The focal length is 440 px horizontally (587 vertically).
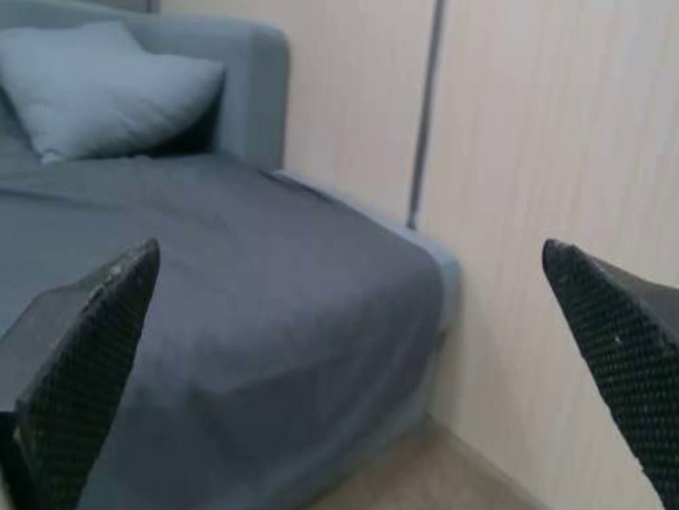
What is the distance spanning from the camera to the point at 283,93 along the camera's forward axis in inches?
46.02

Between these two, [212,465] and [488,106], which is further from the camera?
[488,106]

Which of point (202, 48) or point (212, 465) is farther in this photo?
point (202, 48)

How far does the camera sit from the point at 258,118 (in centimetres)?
113.8

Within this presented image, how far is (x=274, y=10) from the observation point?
116.0cm

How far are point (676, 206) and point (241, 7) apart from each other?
3.611 ft

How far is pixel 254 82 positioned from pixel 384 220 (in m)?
0.454

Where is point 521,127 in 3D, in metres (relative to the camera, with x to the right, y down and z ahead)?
(0.306, -0.162, 0.752)

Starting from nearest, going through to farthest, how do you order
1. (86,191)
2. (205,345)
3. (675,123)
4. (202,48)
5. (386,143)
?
(205,345), (675,123), (86,191), (386,143), (202,48)

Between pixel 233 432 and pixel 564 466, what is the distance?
1.998 feet

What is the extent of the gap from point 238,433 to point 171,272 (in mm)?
182

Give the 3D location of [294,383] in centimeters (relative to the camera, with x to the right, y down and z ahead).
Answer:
(-5.7, 12.1, 54.7)

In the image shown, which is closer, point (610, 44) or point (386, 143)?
point (610, 44)

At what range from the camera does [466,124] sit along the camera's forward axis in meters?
0.820

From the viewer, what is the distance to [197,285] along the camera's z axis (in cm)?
54.0

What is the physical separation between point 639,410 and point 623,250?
2.243ft

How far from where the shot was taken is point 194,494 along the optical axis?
45.8cm

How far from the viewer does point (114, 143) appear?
38.59 inches

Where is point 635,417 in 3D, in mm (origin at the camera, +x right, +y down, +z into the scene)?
(61, 25, 94)

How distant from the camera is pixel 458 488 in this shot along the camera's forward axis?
2.626 feet

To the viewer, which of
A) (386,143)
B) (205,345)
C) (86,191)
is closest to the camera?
(205,345)

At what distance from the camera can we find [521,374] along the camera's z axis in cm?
81.8

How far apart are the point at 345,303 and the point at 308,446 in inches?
6.09
